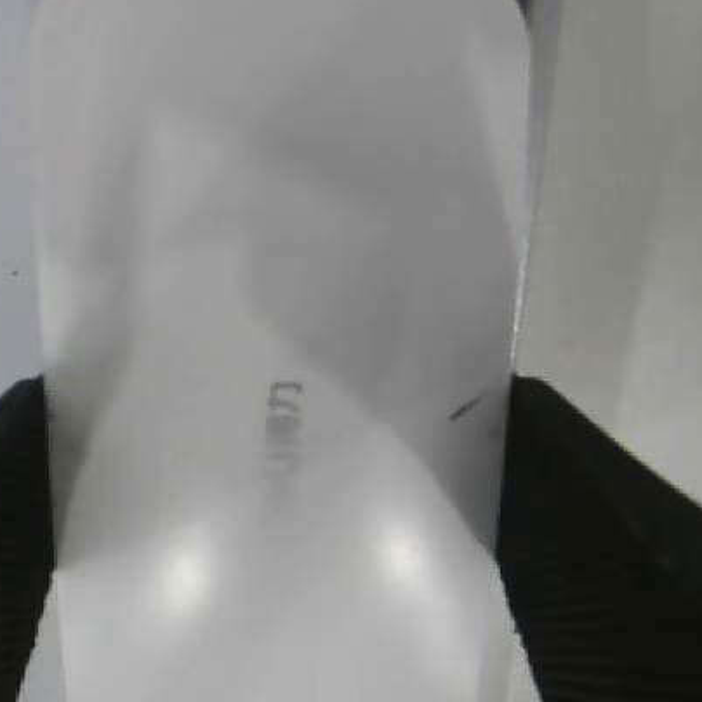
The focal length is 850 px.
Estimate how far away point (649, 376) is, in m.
0.160
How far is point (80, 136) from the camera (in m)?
0.102
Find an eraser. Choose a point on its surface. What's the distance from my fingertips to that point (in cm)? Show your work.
Where the fingertips would meet: pixel (275, 432), depth ≈ 12.1 cm
Eraser: pixel (282, 216), depth ≈ 10.3 cm
Ahead = object depth − fingertip depth = 10.3 − 12.1 = -1.8 cm
Right of the fingertips ≈ 0.1 cm
Down from the fingertips ≈ -3.0 cm
Total distance = √(ahead² + right² + down²) = √((-1.8)² + 0.1² + (-3.0)²) = 3.5 cm
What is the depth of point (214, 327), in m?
0.106
